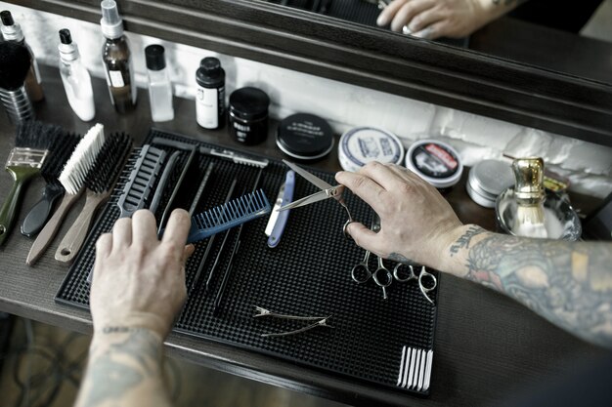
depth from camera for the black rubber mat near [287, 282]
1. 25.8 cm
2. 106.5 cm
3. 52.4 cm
2. 106.5 cm
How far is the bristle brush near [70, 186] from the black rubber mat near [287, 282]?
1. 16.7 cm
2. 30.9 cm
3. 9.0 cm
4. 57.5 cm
2. 30.9 cm
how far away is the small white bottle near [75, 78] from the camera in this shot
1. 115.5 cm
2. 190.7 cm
1. 115.5 cm
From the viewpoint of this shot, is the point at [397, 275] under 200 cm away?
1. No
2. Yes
2. Yes
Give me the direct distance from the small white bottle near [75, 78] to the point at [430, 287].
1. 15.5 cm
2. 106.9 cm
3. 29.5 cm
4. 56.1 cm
4. 56.1 cm
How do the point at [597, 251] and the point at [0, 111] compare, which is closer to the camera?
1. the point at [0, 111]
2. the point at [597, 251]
2. the point at [597, 251]
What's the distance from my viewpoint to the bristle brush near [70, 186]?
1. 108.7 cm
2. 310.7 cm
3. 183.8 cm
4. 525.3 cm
1. 108.7 cm
